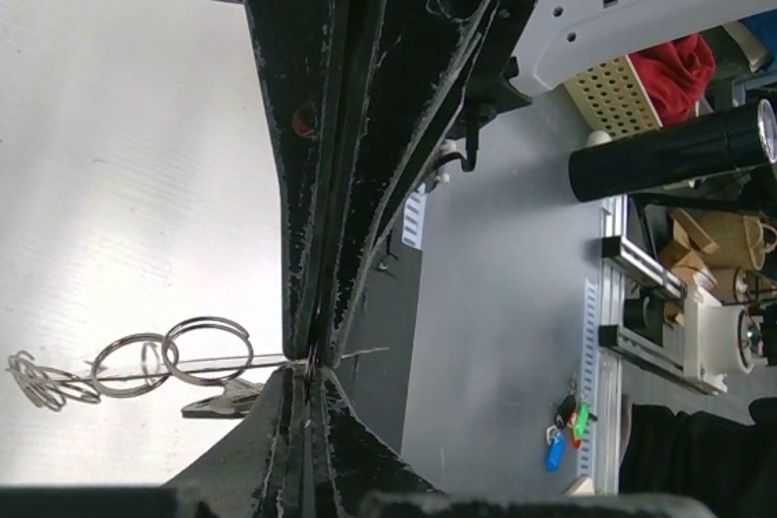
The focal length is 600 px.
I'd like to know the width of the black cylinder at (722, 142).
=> Around 6.5 cm.
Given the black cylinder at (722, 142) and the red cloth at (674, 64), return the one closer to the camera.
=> The black cylinder.
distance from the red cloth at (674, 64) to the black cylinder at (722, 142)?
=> Around 20.2 cm.
